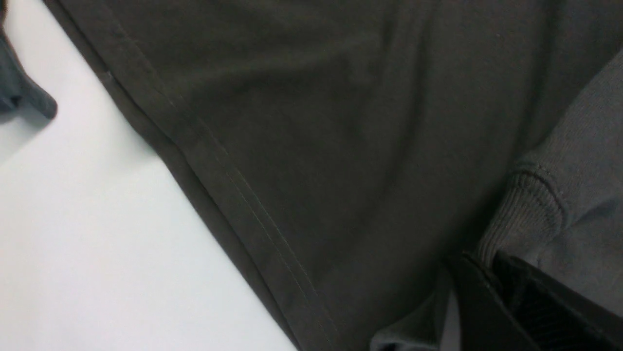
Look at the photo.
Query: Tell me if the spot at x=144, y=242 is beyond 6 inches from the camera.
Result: Yes
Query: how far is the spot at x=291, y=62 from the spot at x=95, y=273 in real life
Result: 6.5 inches
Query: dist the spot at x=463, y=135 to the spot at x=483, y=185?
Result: 1.2 inches
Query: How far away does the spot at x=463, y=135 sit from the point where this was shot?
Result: 10.0 inches
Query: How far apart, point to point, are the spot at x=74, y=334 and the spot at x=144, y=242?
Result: 2.5 inches
